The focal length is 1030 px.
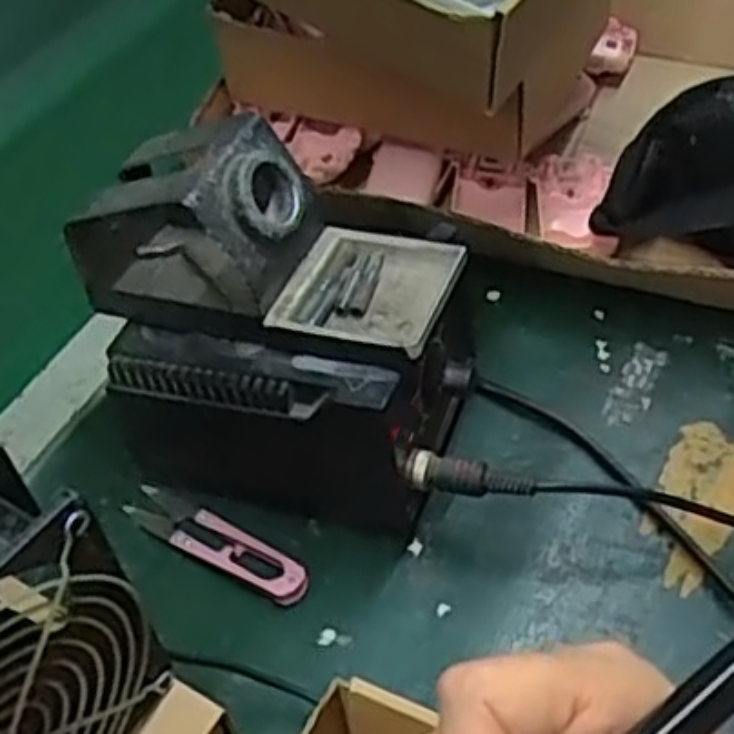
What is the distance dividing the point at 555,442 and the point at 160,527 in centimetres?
19.8

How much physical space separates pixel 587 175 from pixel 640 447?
0.215 m

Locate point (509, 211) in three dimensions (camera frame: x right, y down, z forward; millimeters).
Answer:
(90, -98, 643)

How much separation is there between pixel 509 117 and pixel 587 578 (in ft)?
0.875

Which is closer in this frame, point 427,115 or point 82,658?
point 82,658

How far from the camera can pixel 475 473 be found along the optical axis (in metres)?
0.458

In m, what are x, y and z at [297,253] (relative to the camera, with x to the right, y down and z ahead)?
(-0.031, -0.050, 0.460)

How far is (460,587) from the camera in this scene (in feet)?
1.536

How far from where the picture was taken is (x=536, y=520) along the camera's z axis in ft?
1.608

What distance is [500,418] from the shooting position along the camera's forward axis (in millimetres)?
538

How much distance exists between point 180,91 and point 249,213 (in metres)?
0.397

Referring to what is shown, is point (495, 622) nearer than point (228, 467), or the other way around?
point (495, 622)

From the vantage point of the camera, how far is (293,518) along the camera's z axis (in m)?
0.496

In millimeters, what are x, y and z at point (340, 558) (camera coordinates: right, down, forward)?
(-12, 90, 483)

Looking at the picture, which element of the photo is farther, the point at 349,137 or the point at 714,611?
the point at 349,137

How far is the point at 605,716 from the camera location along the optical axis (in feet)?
0.807

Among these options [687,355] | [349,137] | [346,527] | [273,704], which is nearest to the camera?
[273,704]

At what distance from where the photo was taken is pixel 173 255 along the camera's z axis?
0.509m

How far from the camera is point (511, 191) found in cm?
65.0

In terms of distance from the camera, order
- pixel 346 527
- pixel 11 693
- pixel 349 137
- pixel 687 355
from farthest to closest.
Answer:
pixel 349 137 → pixel 687 355 → pixel 346 527 → pixel 11 693

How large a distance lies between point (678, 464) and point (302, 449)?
18.6cm

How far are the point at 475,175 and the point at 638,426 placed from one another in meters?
0.223

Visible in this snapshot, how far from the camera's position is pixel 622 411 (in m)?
0.529
